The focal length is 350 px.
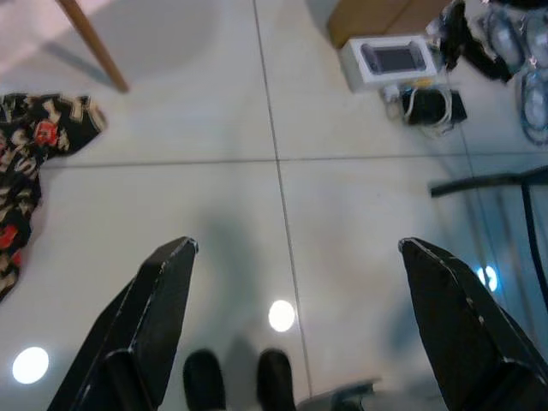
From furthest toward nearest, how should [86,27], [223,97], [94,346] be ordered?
[223,97] → [86,27] → [94,346]

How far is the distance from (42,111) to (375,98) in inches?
29.30

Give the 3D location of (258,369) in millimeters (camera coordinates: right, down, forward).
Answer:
(-34, 317, 669)

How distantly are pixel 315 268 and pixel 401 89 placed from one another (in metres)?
0.52

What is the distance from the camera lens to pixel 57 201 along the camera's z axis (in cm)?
64.0

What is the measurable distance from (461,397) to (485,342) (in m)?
0.02

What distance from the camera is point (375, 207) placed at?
83.0cm

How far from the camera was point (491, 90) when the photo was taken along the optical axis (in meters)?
1.03

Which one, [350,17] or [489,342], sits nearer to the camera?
[489,342]

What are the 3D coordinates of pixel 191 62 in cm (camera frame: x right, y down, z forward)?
(-19.3, -32.6, 79.4)

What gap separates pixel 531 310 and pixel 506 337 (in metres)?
1.04

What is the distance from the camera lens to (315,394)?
0.69m

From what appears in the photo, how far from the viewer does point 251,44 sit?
84.2cm

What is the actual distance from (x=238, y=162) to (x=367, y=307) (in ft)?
1.41

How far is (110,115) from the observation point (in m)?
0.70

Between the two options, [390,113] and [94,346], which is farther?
[390,113]

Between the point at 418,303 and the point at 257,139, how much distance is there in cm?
72.0

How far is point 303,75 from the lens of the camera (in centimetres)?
86.0

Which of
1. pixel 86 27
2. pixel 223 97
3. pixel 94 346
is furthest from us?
pixel 223 97

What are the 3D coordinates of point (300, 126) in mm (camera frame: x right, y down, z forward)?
(57, -187, 828)

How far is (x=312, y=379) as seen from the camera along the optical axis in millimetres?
694

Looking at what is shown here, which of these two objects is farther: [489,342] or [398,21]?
[398,21]

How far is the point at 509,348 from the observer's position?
66 mm
